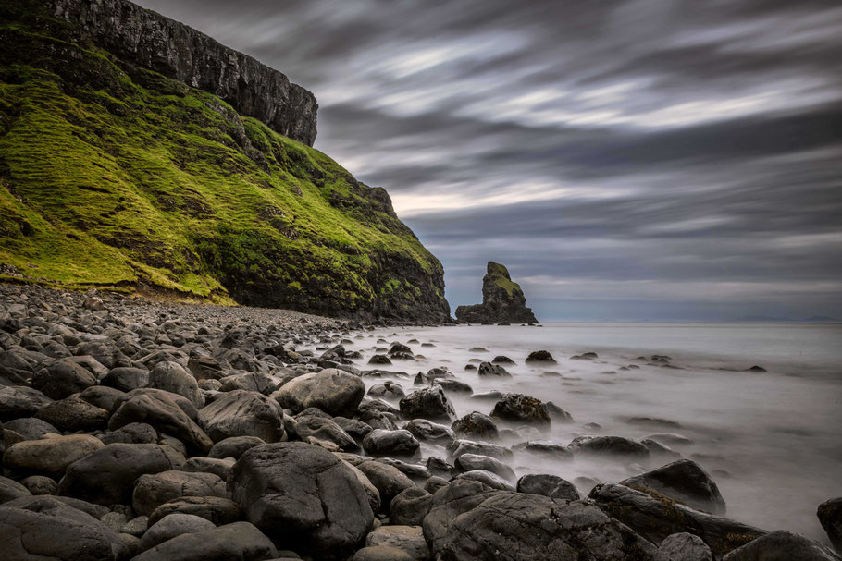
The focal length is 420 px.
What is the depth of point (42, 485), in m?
3.312
